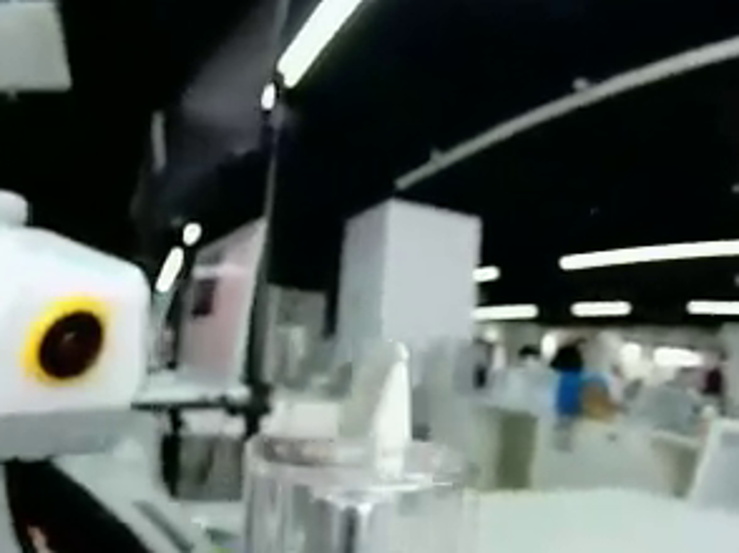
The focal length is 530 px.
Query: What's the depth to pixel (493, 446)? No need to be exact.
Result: About 3.67 m.
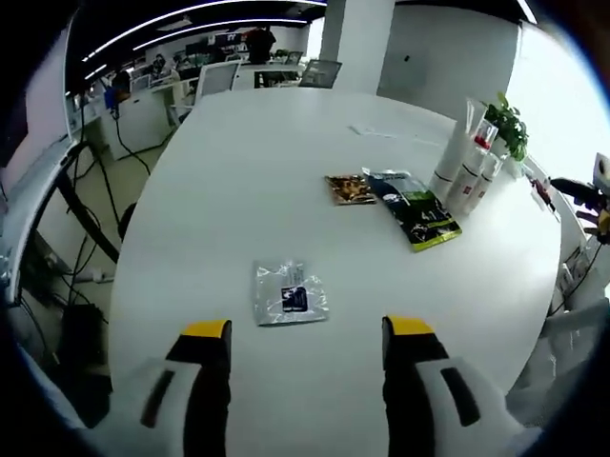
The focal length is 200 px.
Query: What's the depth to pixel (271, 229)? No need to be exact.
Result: About 0.22 m.
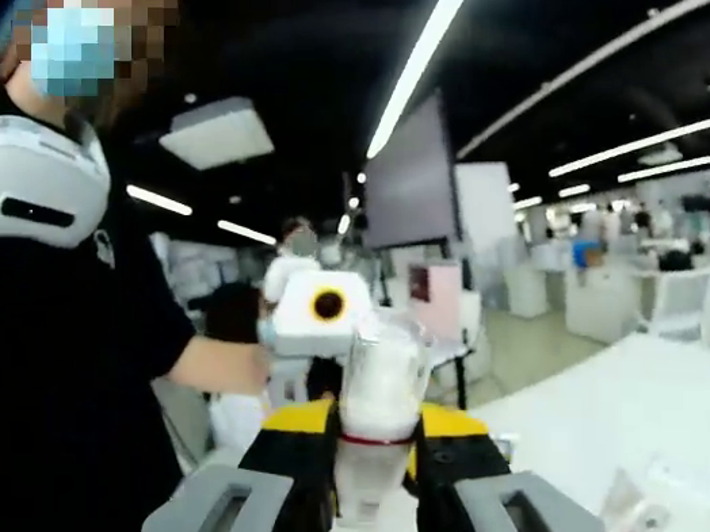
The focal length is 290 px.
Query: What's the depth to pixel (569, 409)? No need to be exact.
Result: About 0.48 m.
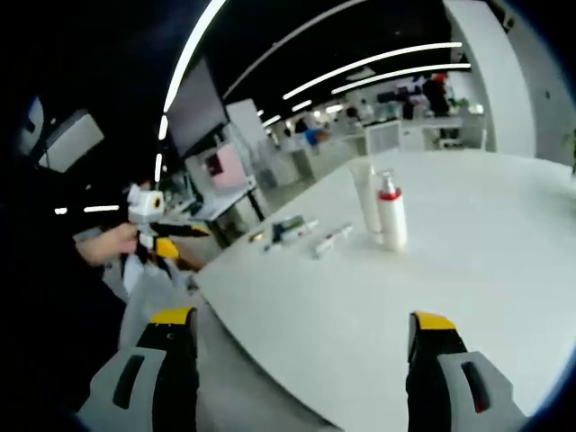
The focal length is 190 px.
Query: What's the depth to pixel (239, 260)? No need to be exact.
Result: About 0.58 m.
